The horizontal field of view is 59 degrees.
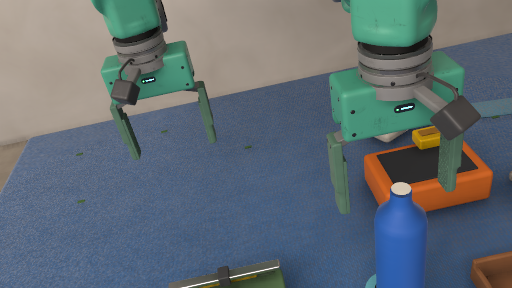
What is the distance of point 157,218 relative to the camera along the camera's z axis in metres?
0.869

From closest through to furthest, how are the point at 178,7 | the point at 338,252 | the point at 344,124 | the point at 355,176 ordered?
the point at 344,124, the point at 338,252, the point at 355,176, the point at 178,7

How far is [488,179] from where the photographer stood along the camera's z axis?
28.94 inches

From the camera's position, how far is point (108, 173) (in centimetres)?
102.3

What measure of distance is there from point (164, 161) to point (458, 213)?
0.611m

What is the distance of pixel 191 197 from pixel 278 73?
1.916 metres

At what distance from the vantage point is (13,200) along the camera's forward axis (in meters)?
1.001

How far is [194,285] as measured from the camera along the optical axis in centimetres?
62.9

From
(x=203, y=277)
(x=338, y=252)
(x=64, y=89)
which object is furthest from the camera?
(x=64, y=89)

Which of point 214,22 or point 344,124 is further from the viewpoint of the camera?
point 214,22

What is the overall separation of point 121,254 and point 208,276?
0.798 feet

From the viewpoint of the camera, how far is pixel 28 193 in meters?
1.013

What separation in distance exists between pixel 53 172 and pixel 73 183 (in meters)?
0.088

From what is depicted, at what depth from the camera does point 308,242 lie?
29.70 inches

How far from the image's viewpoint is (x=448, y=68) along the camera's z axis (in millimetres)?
399

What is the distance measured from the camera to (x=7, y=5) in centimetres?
232.1

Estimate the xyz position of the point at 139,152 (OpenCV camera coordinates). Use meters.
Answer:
(-0.173, 0.013, 0.674)

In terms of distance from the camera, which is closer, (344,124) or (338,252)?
(344,124)

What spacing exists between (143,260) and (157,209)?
0.420 ft

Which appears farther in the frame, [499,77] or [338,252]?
[499,77]

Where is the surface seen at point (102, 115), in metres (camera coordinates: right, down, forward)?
(-0.923, -0.171, 2.730)

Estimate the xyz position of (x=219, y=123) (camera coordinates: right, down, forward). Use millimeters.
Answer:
(-90, -50, 1117)

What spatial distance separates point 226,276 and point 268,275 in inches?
2.48
